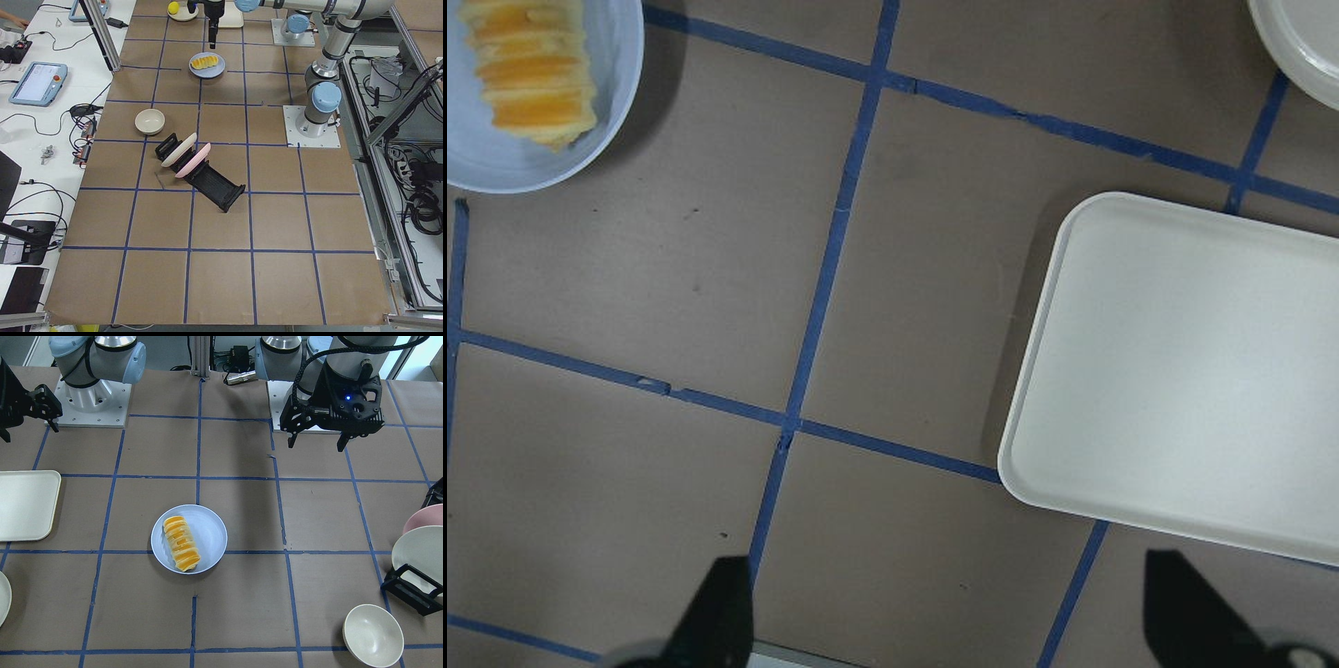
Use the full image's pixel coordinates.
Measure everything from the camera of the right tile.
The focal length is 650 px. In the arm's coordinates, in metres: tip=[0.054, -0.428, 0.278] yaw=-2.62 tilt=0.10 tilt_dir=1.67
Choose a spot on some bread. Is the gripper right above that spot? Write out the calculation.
Bread: pixel (535, 69)
Going straight down, the gripper lands at: (931, 333)
Gap right in the image ≈ -0.221 m
Gap up in the image ≈ 0.166 m
Image right, in the arm's axes = (cos(yaw), sin(yaw)) = (cos(-2.62), sin(-2.62)) = (-0.867, -0.498)
Image up, in the arm's axes = (-sin(yaw), cos(yaw)) = (0.498, -0.867)
Move = gap right × image right + gap up × image up = -0.221 × (-0.867, -0.498) + 0.166 × (0.498, -0.867) = (0.274, -0.034) m
Target = tip + move = (0.054, -0.428) + (0.274, -0.034) = (0.328, -0.462) m
Length of the move = √(0.274² + (-0.034)²) = 0.276 m
Lined up (within 0.02 m)? 0.276 ≥ 0.02, so no
